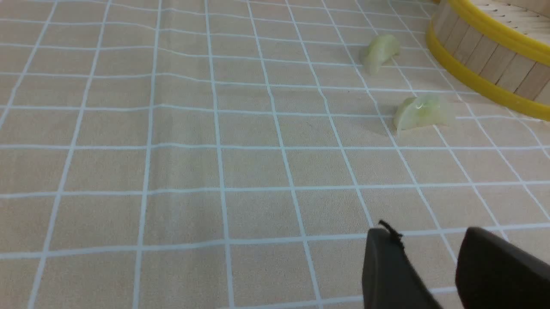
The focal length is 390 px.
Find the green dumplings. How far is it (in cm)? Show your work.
Pixel: (380, 53)
Endpoints: (370, 42), (387, 61)
Span in pixels = √((387 − 370)² + (61 − 42)²) = 25 px
Real span ≈ 2.8 cm
Depth = focal length × real span / span in pixels = 390 × 2.8 / 25 = 43.7 cm
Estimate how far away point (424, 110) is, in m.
0.357
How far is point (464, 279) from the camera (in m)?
0.109
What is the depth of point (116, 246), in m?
0.212
